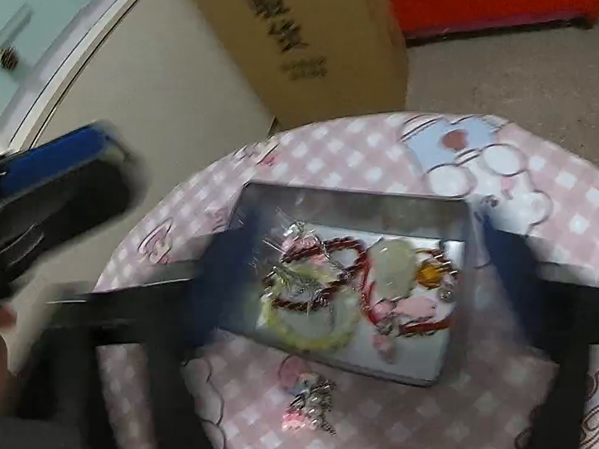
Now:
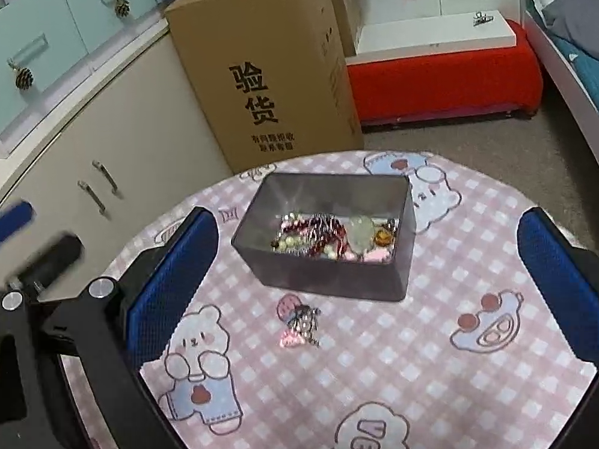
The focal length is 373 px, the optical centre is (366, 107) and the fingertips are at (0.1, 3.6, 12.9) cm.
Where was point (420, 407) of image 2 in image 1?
out of view
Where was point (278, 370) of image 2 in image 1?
out of view
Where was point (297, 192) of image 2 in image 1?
[298, 202]
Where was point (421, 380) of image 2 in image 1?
out of view
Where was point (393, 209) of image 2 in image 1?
[446, 229]
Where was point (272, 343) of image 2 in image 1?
[274, 420]
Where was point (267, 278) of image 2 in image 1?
[261, 338]
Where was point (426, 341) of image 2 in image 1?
[481, 443]
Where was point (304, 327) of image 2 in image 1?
[313, 407]
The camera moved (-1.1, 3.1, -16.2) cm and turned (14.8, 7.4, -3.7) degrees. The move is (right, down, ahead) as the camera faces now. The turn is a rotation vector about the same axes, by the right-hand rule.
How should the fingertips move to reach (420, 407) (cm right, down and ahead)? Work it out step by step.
Match in image 1: out of view, so can't triangulate
Depth: about 20.4 cm
Right of the camera: about 3.9 cm
Down from the camera: about 22.0 cm
From the fingertips = (right, down, depth) - fingertips = (3.9, 22.0, 20.4) - (0.1, 3.6, 12.9) = (3.8, 18.4, 7.5) cm
Between the fingers? no
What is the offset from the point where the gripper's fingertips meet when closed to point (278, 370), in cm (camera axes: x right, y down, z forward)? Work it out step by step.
Match in image 1: out of view, so can't triangulate
Depth: about 24.5 cm
Right of the camera: about -7.2 cm
Down from the camera: about 21.8 cm
From the fingertips = (right, down, depth) - fingertips = (-7.2, 21.8, 24.5) - (0.1, 3.6, 12.9) = (-7.3, 18.2, 11.6) cm
Between the fingers? no
